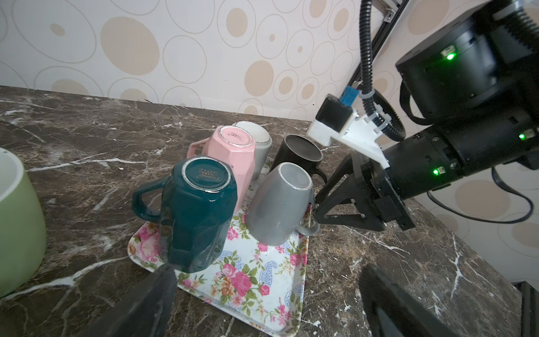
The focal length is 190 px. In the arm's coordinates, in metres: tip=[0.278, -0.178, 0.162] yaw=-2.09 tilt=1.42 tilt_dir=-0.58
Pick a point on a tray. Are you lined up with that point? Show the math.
Tray: at (262, 280)
Where the gripper would land if it went straight down: below the image
Gap right in the image ≈ 0.052 m
Gap up in the image ≈ 0.074 m
Image right, in the arm's axes = (cos(yaw), sin(yaw)) = (cos(-2.09), sin(-2.09)) = (-0.496, -0.868)
Image up, in the arm's axes = (-sin(yaw), cos(yaw)) = (0.868, -0.496)
Move = gap right × image right + gap up × image up = 0.052 × (-0.496, -0.868) + 0.074 × (0.868, -0.496) = (0.038, -0.082) m
Goal = tip + move = (0.278, -0.178) + (0.038, -0.082) = (0.316, -0.260) m
Distance to move = √(0.038² + (-0.082)²) = 0.090 m
Lined up (within 0.02 m)? 0.090 ≥ 0.02, so no
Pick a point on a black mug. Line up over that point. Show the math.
Black mug: at (300, 154)
Where the gripper would land if it went straight down: below the image
Gap right in the image ≈ 0.085 m
Gap up in the image ≈ 0.227 m
Image right, in the arm's axes = (cos(yaw), sin(yaw)) = (cos(-2.09), sin(-2.09)) = (-0.496, -0.868)
Image up, in the arm's axes = (-sin(yaw), cos(yaw)) = (0.868, -0.496)
Move = gap right × image right + gap up × image up = 0.085 × (-0.496, -0.868) + 0.227 × (0.868, -0.496) = (0.155, -0.186) m
Goal = tip + move = (0.278, -0.178) + (0.155, -0.186) = (0.433, -0.364) m
Distance to move = √(0.155² + (-0.186)²) = 0.242 m
Lined up before the move (within 0.02 m)? 0.242 ≥ 0.02, so no
